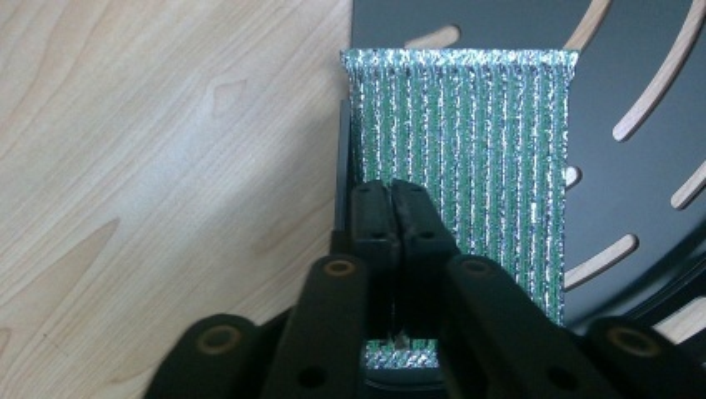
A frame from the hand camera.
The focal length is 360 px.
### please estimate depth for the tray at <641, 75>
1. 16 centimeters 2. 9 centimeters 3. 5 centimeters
1

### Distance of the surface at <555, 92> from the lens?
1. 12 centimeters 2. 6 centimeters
1

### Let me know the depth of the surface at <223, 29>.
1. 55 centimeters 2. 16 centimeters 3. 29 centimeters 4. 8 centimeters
2

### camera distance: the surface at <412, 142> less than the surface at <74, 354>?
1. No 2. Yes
2

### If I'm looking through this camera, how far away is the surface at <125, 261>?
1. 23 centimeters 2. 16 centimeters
2

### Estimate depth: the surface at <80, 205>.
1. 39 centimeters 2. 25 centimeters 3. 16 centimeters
3

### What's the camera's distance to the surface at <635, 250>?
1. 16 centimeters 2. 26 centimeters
1

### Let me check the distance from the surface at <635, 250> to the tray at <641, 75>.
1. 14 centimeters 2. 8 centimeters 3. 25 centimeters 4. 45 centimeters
2

